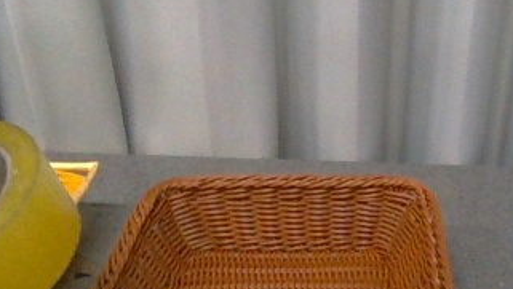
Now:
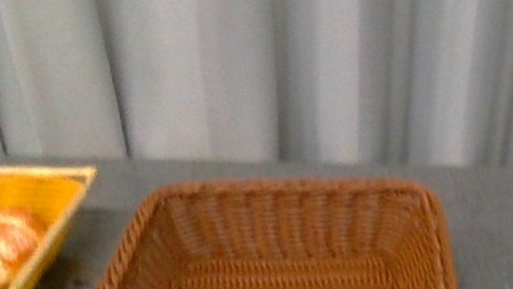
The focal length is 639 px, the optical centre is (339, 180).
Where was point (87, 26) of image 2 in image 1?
[90, 22]
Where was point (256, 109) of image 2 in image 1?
[256, 106]
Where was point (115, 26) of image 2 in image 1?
[118, 23]
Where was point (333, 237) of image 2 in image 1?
[330, 231]
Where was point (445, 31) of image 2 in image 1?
[443, 30]
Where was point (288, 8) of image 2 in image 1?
[289, 7]
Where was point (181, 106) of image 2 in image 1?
[182, 102]
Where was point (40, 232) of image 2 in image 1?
hidden
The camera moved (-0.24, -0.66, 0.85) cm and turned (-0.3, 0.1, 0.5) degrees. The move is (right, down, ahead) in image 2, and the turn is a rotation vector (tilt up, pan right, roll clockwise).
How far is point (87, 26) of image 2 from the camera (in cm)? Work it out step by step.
Match in image 1: (90, 22)
Lens distortion: small
Corrected for the turn = (90, 22) rotated by (0.3, -0.1, -0.5) degrees = (87, 21)
Shift in y = 21 − 26 = -5 px, too small to triangulate
Depth by eye ≈ 64.6 cm
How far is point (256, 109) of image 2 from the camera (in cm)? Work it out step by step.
Match in image 1: (256, 106)
Lens distortion: small
Corrected for the turn = (256, 106) rotated by (0.3, -0.1, -0.5) degrees = (254, 103)
Shift in y = 103 − 109 = -6 px, too small to triangulate
Depth by eye ≈ 69.5 cm
